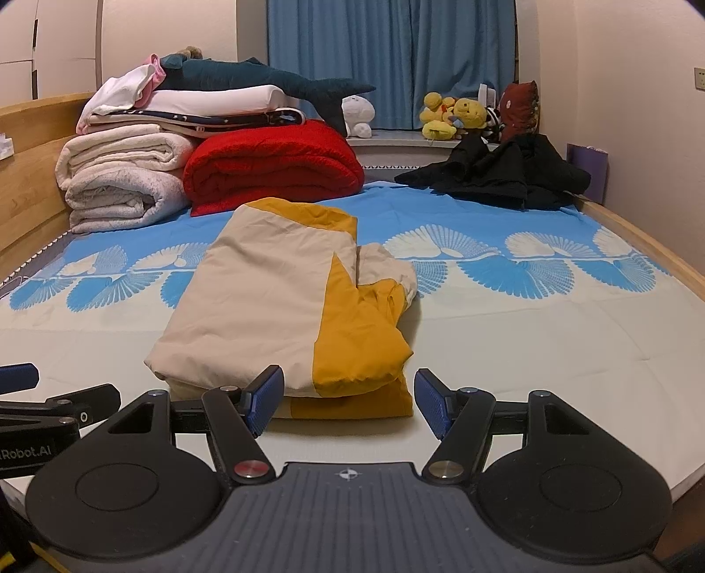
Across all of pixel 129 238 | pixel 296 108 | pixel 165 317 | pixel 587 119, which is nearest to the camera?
pixel 165 317

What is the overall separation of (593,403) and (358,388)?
0.304 m

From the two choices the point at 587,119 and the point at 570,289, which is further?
the point at 587,119

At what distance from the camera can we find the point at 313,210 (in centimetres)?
54.9

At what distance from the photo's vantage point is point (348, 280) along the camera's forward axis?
0.439 meters

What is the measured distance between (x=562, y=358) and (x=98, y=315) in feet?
2.665

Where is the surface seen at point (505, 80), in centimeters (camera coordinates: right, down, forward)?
(106.4, -148.7, 171.3)

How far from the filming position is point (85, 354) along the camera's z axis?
42.0cm

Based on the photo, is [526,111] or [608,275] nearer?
[608,275]

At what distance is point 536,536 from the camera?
35 millimetres

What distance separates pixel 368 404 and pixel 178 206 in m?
1.000

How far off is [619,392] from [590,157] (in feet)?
4.331

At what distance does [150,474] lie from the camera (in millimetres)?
49

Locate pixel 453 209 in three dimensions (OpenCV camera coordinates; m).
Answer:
(0.307, -0.263, 0.929)

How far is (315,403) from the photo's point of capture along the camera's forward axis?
0.316 meters

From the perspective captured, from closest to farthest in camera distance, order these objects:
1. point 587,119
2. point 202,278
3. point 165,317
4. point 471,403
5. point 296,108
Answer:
point 471,403, point 202,278, point 165,317, point 296,108, point 587,119

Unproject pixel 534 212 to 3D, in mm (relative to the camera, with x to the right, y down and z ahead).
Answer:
(601, -279, 933)

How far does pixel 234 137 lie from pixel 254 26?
1107mm

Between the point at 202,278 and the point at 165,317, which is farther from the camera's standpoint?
the point at 165,317

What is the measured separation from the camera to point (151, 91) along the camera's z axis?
887mm

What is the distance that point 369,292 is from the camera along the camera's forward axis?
0.415 m

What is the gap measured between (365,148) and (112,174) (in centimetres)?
108.3

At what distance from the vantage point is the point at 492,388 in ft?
1.186
